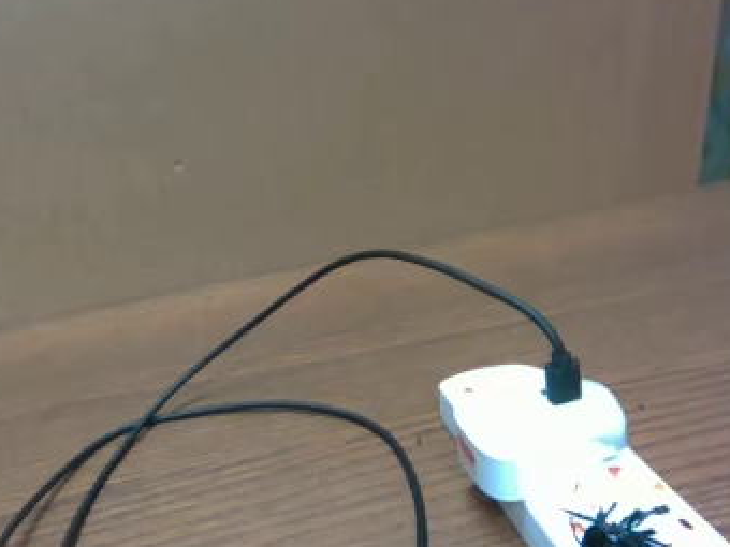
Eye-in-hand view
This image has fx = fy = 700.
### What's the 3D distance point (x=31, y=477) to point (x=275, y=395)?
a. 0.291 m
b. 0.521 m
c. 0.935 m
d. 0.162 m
d

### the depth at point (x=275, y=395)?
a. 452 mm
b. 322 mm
a

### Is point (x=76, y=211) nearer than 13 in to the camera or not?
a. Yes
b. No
b

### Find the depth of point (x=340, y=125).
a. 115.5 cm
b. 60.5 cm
b

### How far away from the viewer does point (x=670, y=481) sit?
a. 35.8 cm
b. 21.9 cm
a

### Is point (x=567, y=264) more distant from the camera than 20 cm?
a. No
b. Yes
b

